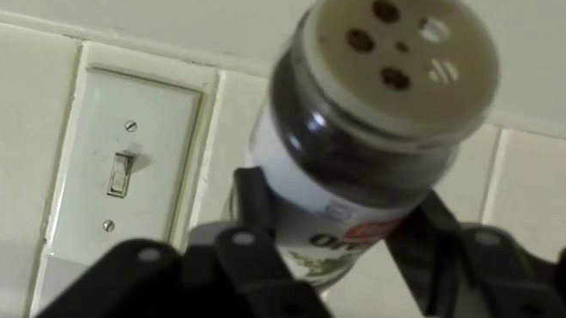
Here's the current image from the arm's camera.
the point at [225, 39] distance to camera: 34 centimeters.
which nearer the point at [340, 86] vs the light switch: The point at [340, 86].
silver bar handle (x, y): Silver bar handle not found.
